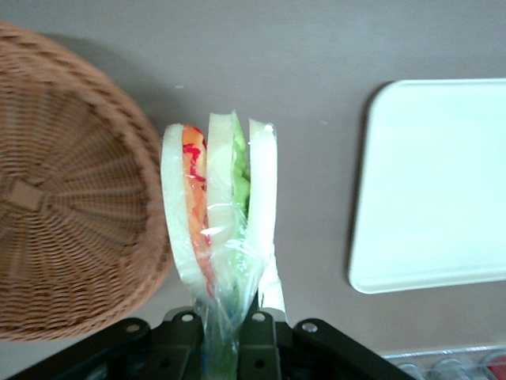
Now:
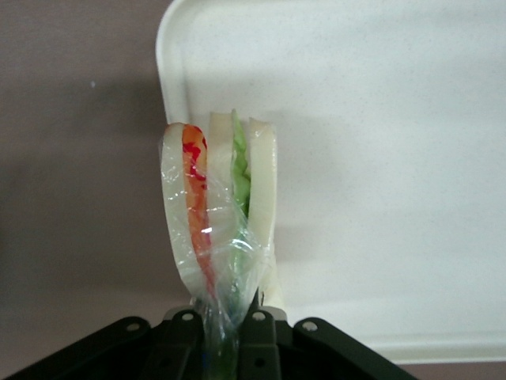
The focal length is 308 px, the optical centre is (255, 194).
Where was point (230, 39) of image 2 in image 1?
[401, 102]
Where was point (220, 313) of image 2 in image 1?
moved
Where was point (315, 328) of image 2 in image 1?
on the gripper
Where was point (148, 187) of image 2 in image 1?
[335, 179]
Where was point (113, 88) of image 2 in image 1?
[333, 122]
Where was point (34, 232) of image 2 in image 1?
hidden
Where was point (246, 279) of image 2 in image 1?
moved
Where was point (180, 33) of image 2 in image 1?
[380, 98]
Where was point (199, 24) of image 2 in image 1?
[389, 94]
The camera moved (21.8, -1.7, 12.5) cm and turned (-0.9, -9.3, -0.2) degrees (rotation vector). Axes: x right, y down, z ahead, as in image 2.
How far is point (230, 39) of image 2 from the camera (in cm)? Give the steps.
Same point in image 1: (401, 102)
Lens distortion: small
With the camera's turn undone = (401, 102) rotated by (0.9, 9.3, 0.2) degrees = (469, 88)
Shift in x = 469 - 230 = 239 px
Pixels from centre = 469 - 255 = 214 px
Depth = (focal length * move right - pixels from centre * move ahead) / shift = (308 * 21.8 - 214 * 12.5) / 239 = (6714.4 - 2675) / 239 = 4039.4 / 239 = 16.9 cm
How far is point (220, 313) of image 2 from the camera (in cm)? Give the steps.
Same point in image 1: it moved, so can't triangulate
Estimated depth: about 12.0 cm
